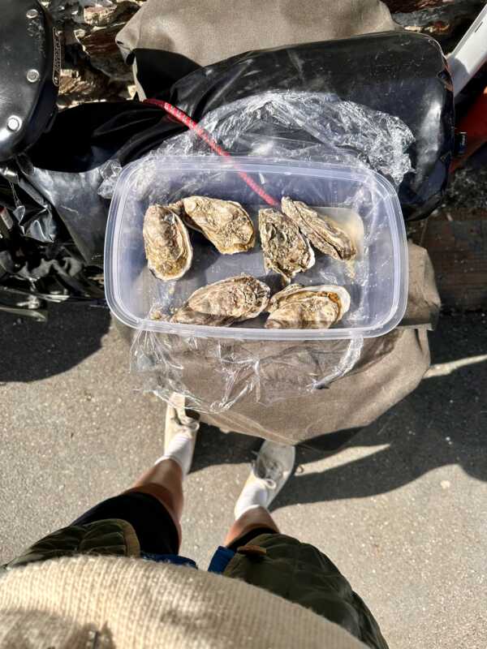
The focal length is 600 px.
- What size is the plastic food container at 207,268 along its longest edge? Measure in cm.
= 25.5
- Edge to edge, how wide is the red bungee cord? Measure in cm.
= 0.6
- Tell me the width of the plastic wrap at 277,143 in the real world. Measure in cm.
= 22.8
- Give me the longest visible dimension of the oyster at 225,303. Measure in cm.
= 8.4
